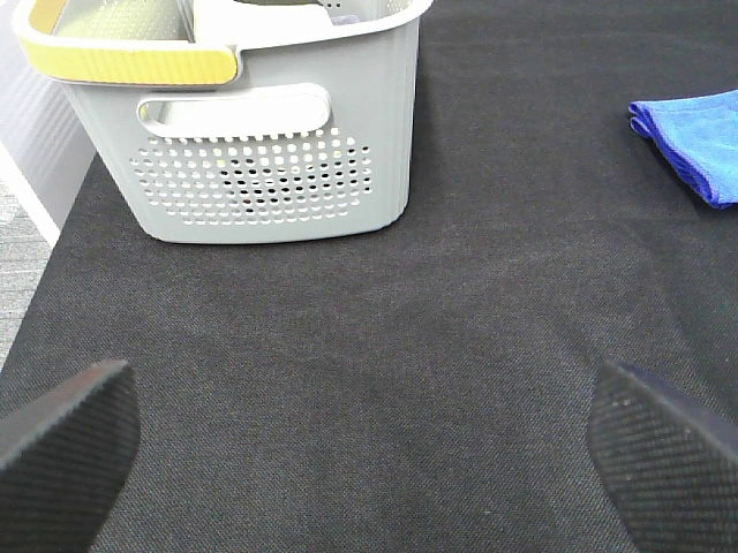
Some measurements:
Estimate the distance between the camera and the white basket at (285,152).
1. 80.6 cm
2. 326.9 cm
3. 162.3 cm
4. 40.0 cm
4. 40.0 cm
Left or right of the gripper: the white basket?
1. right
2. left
2. left
